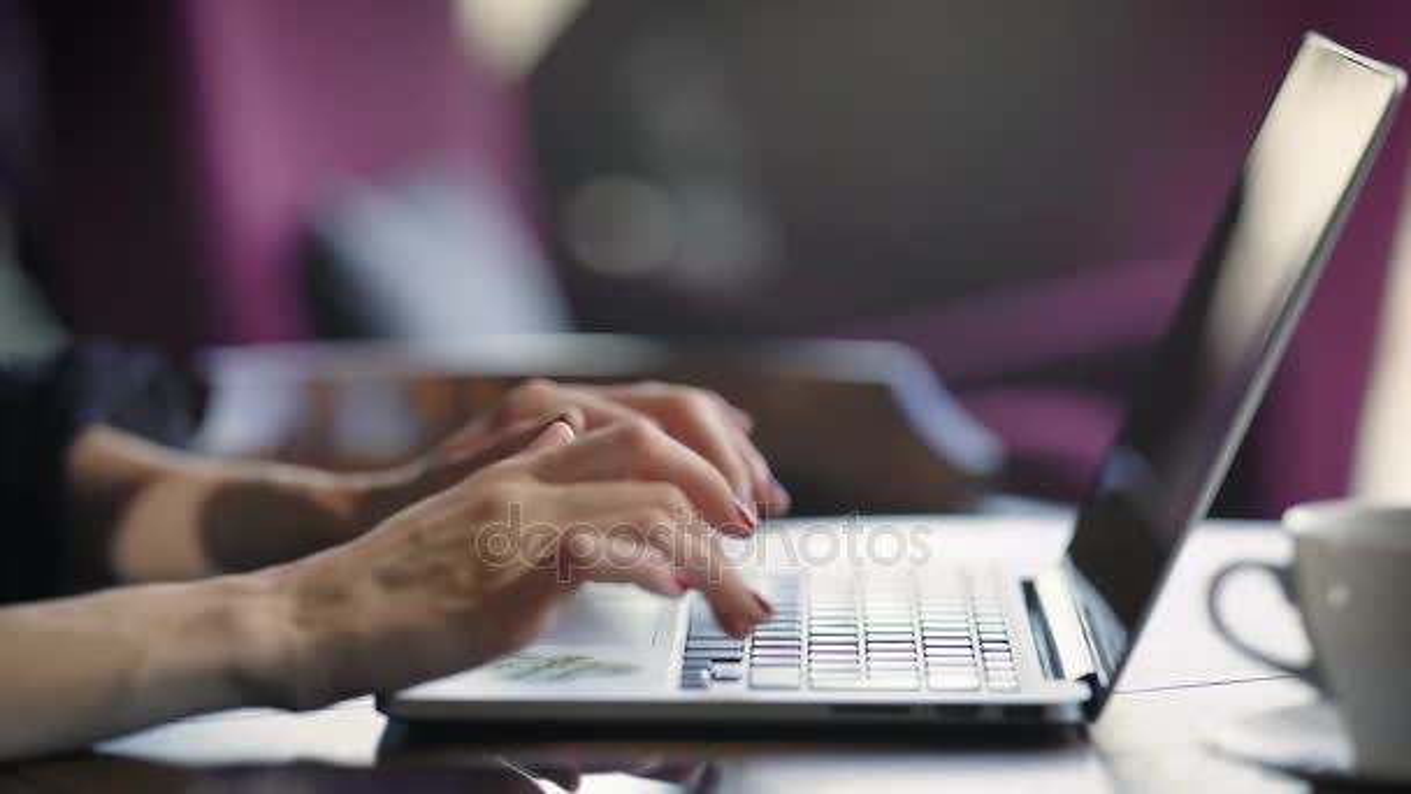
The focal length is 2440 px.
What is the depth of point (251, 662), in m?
0.778
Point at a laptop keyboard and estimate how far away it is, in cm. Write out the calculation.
Pixel: (862, 637)
Edge pixels: (685, 646), (1008, 632)
Size in pixels = sqrt((1008 - 685)^2 + (646 - 632)^2) = 323 px
Physical size: about 10.7 cm
Depth = focal length * physical size / size in pixels = 2440 * 10.7 / 323 = 80.8 cm
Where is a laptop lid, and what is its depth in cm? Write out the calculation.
Pixel: (1224, 337)
Edge pixels: (1094, 713), (1354, 54)
Size in pixels = sqrt((1354 - 1094)^2 + (713 - 54)^2) = 708 px
Physical size: about 22.7 cm
Depth = focal length * physical size / size in pixels = 2440 * 22.7 / 708 = 78.2 cm
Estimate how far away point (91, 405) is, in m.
1.030
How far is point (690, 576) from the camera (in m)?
0.774
